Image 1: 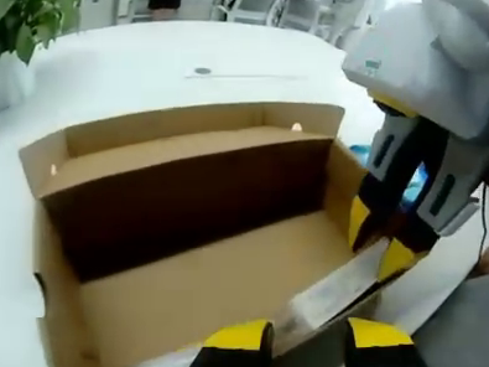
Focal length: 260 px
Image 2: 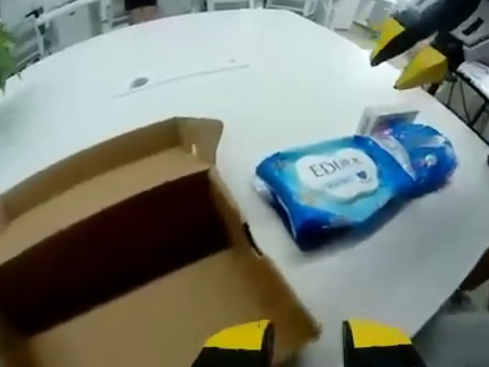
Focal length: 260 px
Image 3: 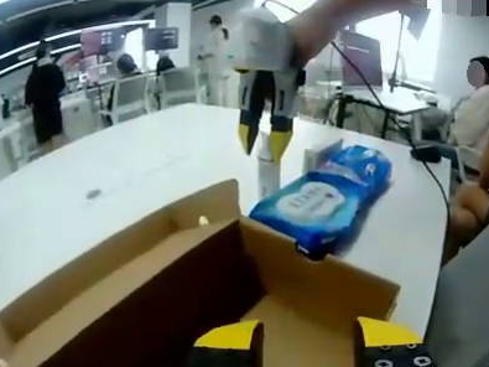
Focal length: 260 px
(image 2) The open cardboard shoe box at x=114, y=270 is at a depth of 0.225 m.
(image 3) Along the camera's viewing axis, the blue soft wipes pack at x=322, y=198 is 0.357 m out.
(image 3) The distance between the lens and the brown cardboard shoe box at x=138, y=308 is 0.173 m.
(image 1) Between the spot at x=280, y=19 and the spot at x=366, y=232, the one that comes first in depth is the spot at x=366, y=232.
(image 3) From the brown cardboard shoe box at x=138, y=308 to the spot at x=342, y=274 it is 0.161 m.
